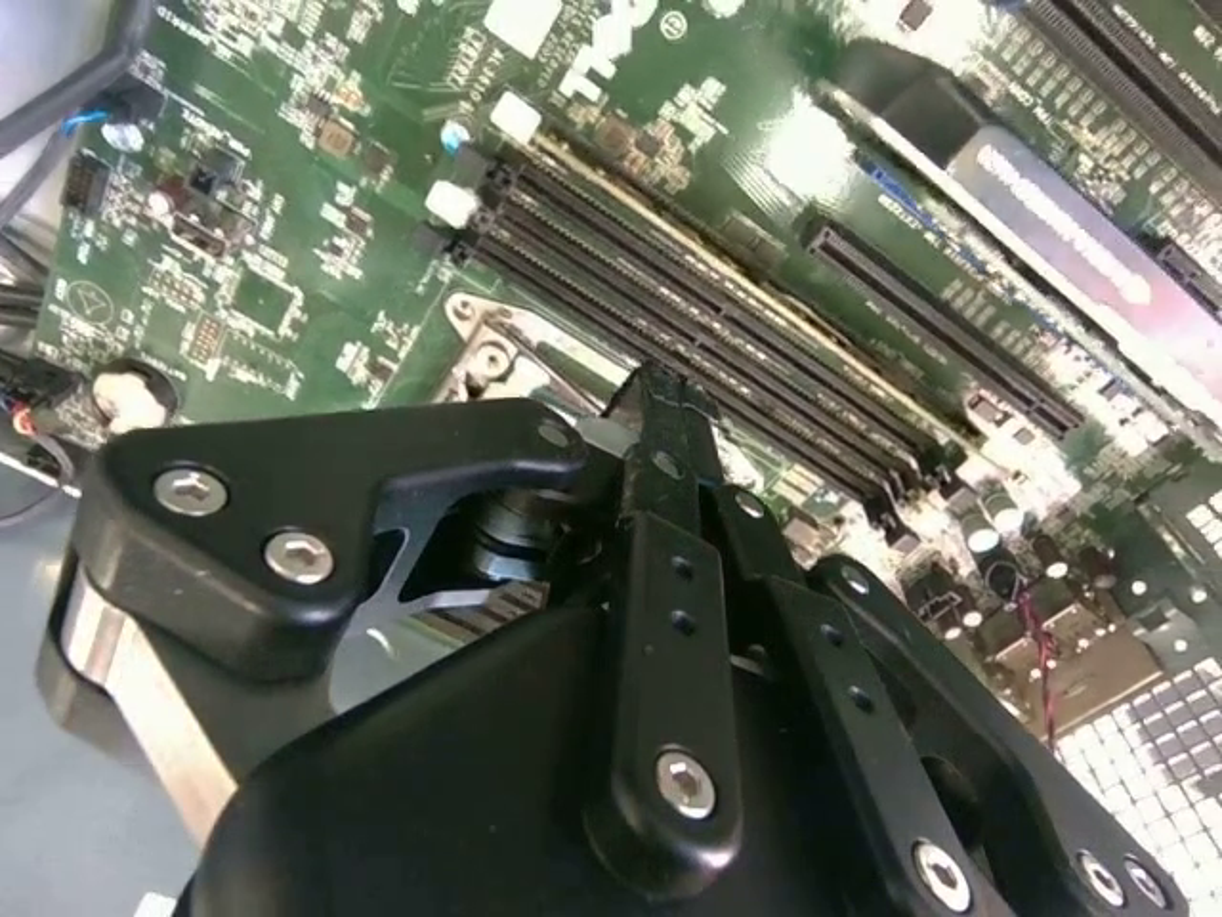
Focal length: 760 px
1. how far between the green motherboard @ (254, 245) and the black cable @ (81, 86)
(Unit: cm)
4.9 cm.
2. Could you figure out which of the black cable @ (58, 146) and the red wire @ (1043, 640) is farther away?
The red wire.
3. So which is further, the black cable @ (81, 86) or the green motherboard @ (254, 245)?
The green motherboard.
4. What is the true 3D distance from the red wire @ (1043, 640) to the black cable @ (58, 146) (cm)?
27.8 cm.
